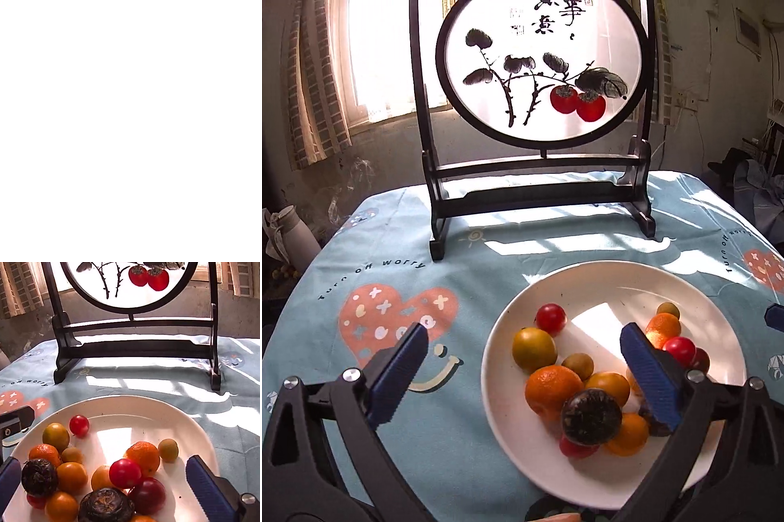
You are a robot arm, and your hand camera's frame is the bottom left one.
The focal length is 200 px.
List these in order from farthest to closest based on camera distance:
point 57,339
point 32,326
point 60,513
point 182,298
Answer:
point 32,326, point 182,298, point 57,339, point 60,513

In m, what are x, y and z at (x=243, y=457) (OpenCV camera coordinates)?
(0.148, 0.080, 0.213)

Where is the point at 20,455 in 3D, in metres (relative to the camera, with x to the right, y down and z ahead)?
(-0.146, 0.085, 0.227)

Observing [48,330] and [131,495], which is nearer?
[131,495]

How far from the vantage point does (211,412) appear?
11.74 inches

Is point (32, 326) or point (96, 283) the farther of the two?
point (32, 326)

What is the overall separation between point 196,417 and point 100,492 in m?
0.193

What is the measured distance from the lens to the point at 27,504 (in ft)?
0.602

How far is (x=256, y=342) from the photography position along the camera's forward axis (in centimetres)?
47.4

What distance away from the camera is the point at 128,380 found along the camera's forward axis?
1.283 ft

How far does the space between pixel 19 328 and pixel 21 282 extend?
0.392 metres

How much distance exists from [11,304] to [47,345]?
20.42 inches

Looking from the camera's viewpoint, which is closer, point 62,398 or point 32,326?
point 62,398

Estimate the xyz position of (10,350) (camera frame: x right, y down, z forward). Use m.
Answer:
(-0.922, -0.342, 1.328)

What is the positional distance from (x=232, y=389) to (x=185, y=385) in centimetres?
8.9

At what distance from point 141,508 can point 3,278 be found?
118.8 centimetres

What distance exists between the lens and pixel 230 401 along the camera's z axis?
0.306 metres

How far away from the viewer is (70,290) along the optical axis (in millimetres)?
970

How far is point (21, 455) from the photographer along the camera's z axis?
0.229 meters

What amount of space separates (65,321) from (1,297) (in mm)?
783

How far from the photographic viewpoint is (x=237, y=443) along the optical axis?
23.3cm

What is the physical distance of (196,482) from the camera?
3.89 inches

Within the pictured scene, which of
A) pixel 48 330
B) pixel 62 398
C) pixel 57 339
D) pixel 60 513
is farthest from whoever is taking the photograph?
pixel 48 330
